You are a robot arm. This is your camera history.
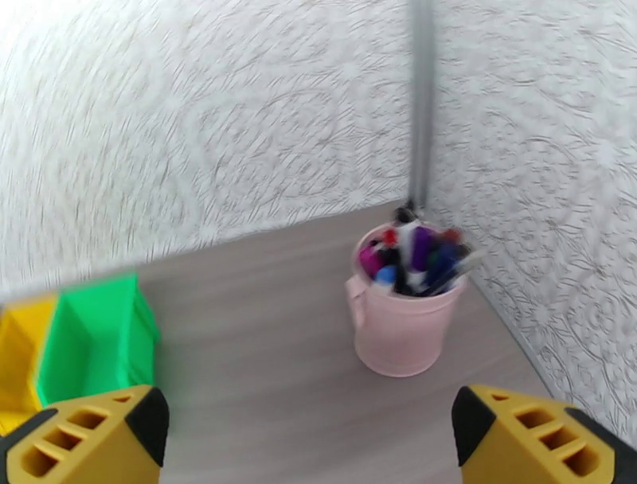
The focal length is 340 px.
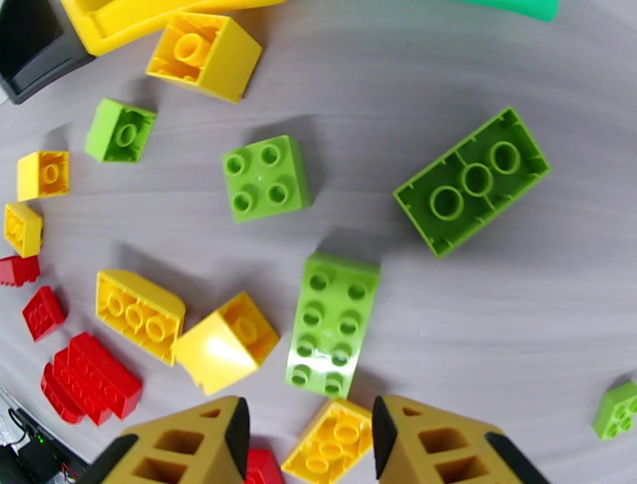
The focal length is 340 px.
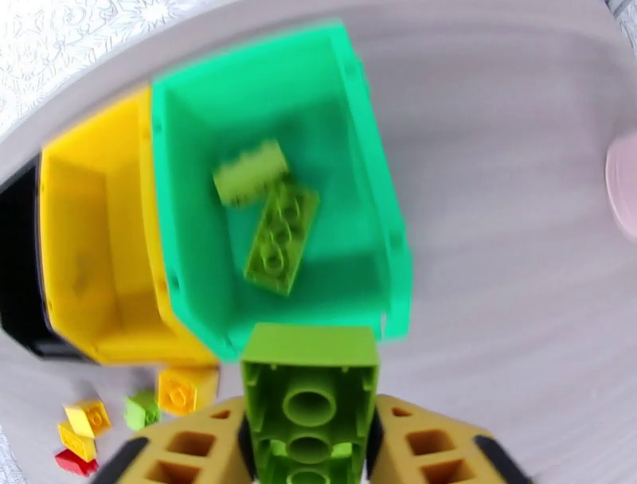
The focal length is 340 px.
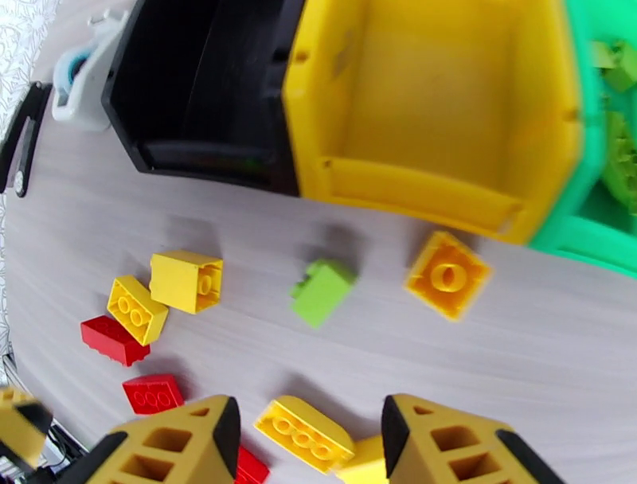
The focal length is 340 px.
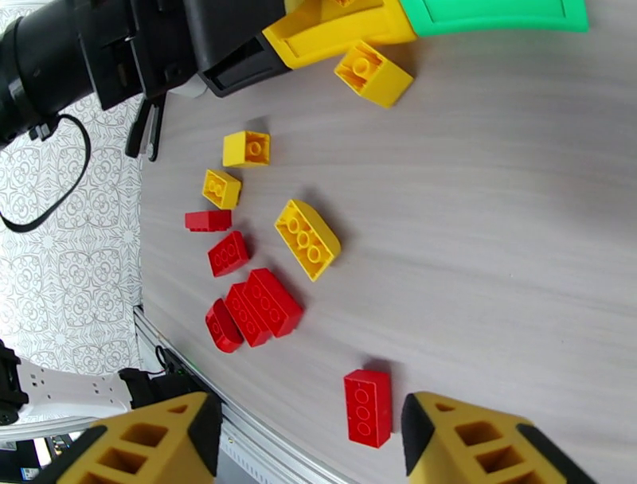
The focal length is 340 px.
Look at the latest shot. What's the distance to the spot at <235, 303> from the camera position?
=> 349 millimetres.
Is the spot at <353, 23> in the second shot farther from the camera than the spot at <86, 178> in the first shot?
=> Nope.
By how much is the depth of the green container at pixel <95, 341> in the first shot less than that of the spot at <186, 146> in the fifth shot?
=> 121 millimetres.
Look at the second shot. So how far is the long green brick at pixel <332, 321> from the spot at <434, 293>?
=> 53 millimetres.
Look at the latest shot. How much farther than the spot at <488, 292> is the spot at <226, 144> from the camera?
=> 130 millimetres.
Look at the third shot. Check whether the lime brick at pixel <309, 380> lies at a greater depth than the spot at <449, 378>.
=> Nope.
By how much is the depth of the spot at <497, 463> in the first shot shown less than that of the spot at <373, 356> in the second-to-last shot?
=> 141 millimetres.
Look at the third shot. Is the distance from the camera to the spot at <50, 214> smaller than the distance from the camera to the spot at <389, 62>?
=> Yep.
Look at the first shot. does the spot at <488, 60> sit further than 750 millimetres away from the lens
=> Nope.
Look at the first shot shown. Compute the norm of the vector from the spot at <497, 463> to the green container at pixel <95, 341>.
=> 435 millimetres.
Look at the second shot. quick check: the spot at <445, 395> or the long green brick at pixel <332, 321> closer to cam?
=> The long green brick at pixel <332, 321>.
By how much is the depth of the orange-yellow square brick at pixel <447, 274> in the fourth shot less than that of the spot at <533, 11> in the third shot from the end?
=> 57 millimetres.
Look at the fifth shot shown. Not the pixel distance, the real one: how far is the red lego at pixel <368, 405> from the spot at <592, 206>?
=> 215 millimetres.
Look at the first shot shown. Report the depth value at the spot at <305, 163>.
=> 493 millimetres.
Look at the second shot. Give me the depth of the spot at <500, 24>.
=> 119 millimetres.
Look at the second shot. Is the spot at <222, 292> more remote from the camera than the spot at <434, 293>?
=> Yep.
